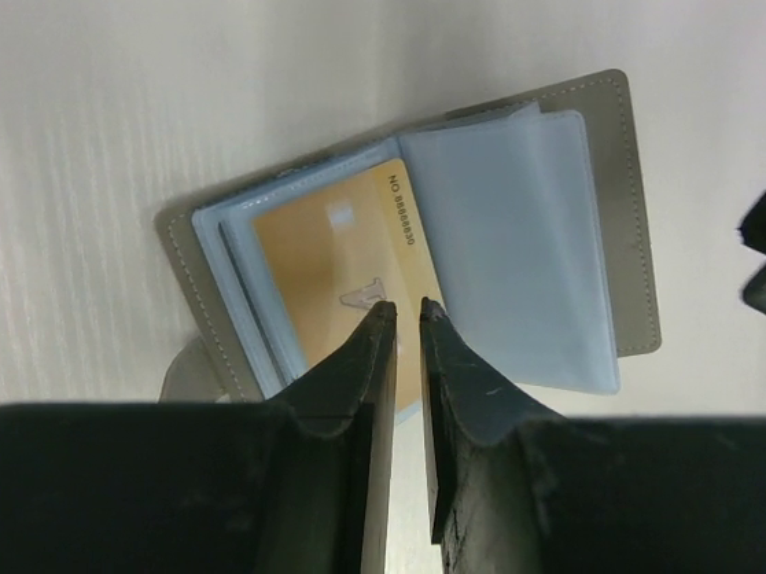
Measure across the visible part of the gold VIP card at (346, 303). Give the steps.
Real span ~ 5.3 cm
Endpoints: (294, 325), (433, 269)
Span in pixels = sqrt((433 - 294)**2 + (325 - 269)**2) = 150 px
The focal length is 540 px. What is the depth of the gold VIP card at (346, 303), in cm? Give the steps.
Distance = focal length * real span / span in pixels = 540 * 5.3 / 150 = 19.1 cm
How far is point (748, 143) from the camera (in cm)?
29.0
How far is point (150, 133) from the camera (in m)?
0.152
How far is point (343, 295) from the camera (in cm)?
18.2
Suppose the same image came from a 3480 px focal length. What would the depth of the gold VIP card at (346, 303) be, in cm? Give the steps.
Distance = focal length * real span / span in pixels = 3480 * 5.3 / 150 = 123.0 cm
